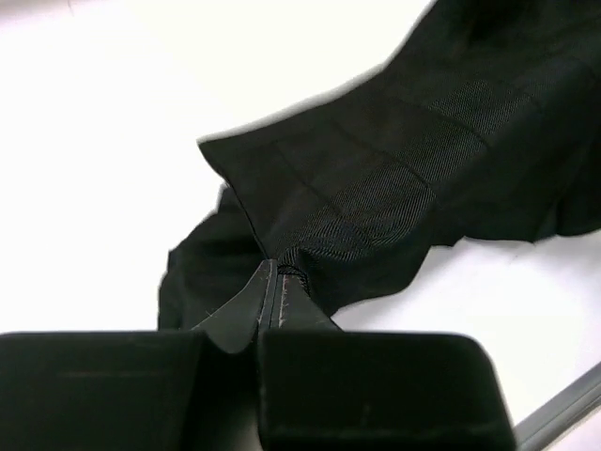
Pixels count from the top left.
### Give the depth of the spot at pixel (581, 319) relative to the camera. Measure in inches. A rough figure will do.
around 18 inches

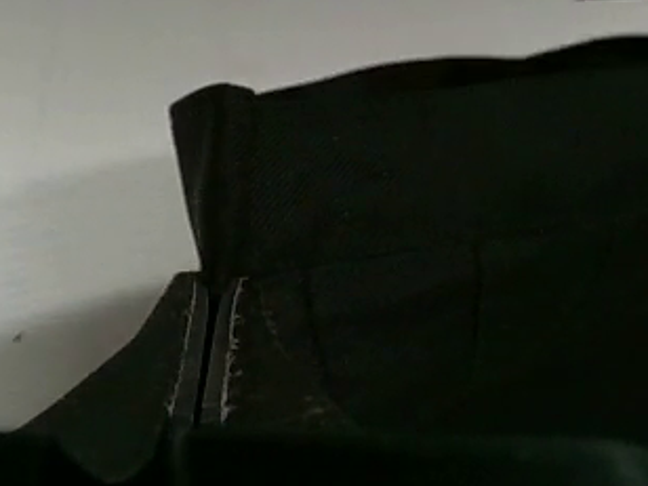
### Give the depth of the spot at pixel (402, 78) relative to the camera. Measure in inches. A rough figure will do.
around 11 inches

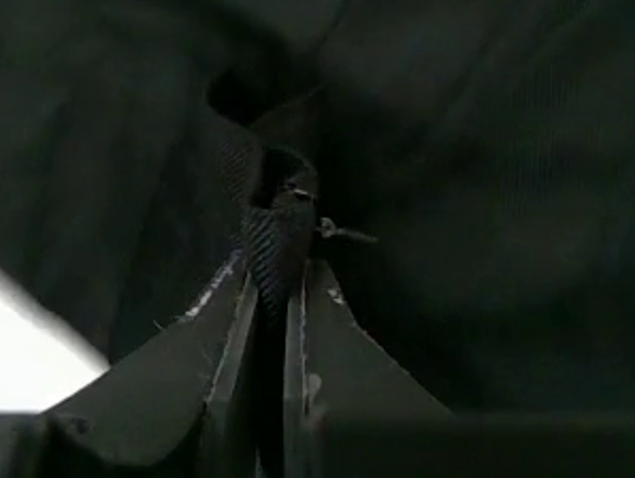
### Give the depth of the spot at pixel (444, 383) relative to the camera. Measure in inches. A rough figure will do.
around 10 inches

